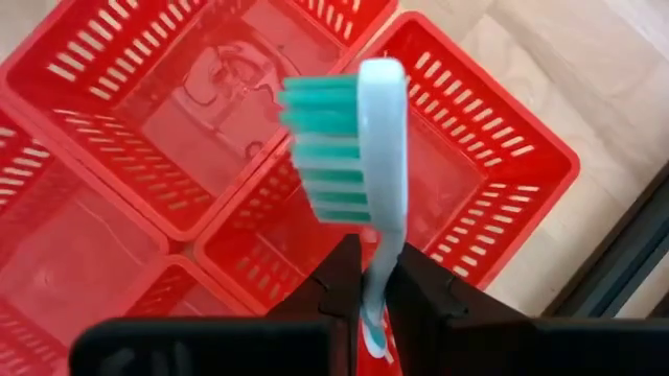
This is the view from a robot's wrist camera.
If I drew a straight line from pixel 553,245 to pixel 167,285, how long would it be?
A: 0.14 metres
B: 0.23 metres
B
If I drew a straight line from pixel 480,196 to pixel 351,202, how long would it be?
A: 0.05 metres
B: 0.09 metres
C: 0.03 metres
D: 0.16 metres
D
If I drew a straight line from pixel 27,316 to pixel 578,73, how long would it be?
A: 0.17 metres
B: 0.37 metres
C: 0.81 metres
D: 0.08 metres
B
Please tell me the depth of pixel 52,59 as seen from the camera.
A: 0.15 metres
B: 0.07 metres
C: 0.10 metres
A
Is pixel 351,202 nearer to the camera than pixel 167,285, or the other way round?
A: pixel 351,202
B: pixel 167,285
A
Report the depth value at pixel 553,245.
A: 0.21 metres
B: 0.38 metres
A
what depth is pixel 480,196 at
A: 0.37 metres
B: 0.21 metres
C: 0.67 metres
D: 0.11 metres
B
